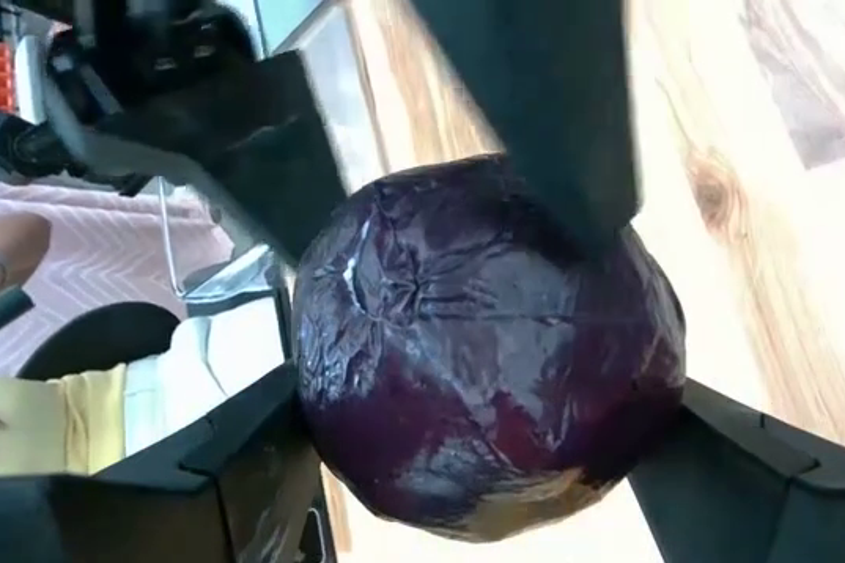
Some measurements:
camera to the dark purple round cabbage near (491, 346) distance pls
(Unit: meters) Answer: about 0.063 meters
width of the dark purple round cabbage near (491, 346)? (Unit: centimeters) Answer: about 5.6 centimeters
